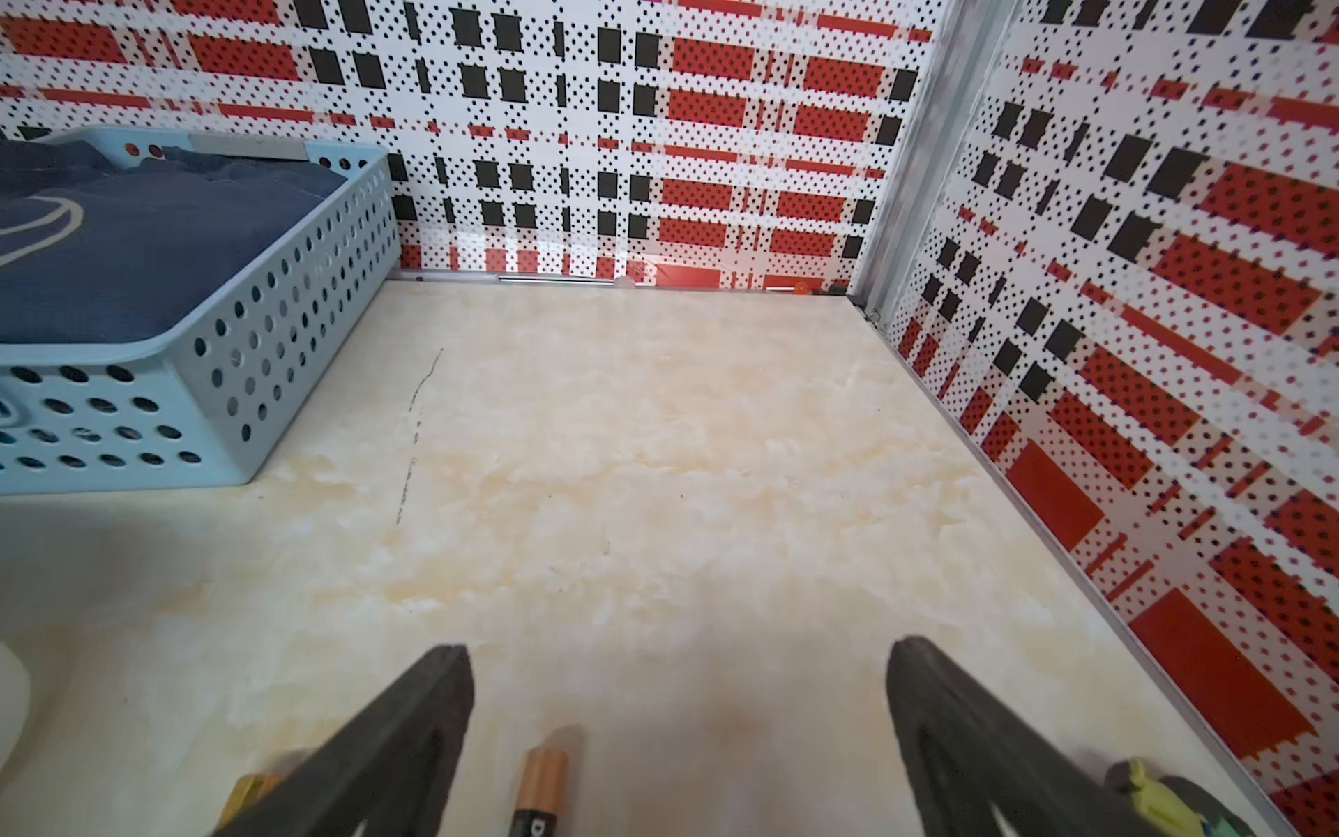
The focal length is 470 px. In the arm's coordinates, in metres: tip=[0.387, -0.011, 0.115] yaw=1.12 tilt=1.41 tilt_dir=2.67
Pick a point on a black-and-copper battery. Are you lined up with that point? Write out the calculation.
Black-and-copper battery: at (539, 787)
Spot straight below the gripper: below the picture
Error right in the picture ≈ -0.037 m
Error up in the picture ≈ 0.010 m
Picture right, in the arm's axes = (cos(yaw), sin(yaw)) = (cos(1.12), sin(1.12)) = (0.436, 0.900)
Picture up, in the arm's axes = (-sin(yaw), cos(yaw)) = (-0.900, 0.436)
Move = error right * picture right + error up * picture up = -0.037 * (0.436, 0.900) + 0.010 * (-0.900, 0.436) = (-0.025, -0.029) m
New position = tip + move = (0.387, -0.011) + (-0.025, -0.029) = (0.362, -0.040) m
Distance to move = sqrt((-0.025)^2 + (-0.029)^2) = 0.038 m
Lined up (within 0.02 m)? 0.038 >= 0.02, so no
